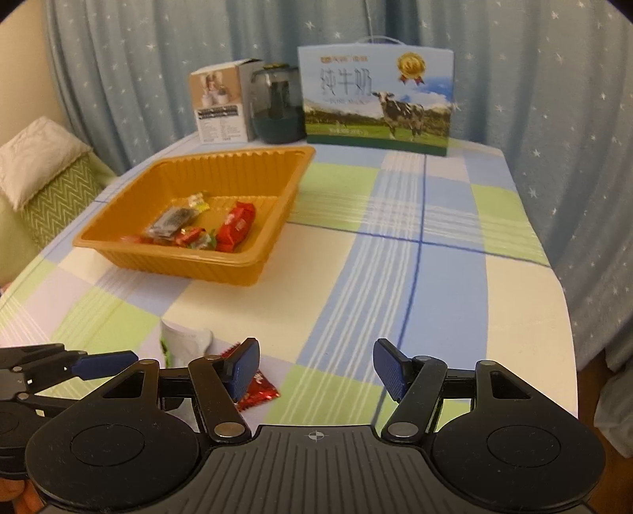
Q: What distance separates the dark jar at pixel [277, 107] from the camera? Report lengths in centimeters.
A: 51.1 cm.
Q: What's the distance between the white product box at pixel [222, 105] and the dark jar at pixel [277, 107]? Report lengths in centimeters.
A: 13.6 cm.
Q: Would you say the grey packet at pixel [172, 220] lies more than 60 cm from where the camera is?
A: No.
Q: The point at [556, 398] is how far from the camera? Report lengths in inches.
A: 6.4 in.
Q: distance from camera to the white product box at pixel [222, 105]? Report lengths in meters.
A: 0.541 m.
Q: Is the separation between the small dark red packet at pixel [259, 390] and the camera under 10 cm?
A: No.
